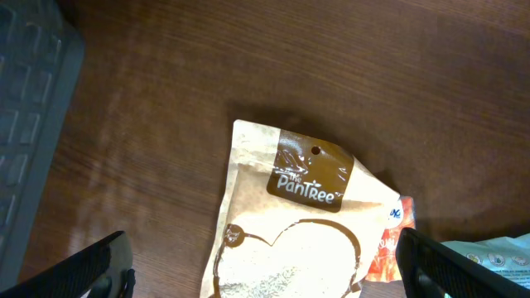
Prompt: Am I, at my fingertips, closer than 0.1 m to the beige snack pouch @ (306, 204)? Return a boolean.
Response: false

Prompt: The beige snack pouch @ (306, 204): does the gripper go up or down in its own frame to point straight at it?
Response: down

